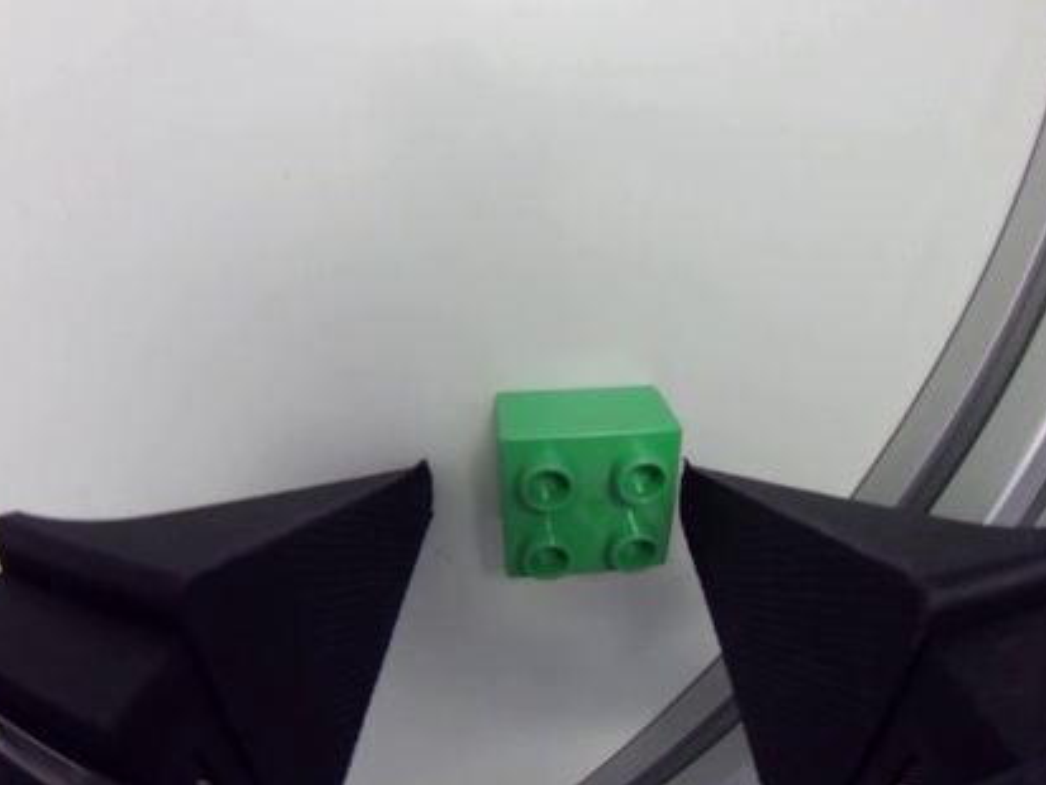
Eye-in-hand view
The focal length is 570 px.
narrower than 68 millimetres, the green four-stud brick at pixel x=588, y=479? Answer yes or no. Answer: yes
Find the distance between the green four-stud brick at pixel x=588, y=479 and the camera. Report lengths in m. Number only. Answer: 0.097
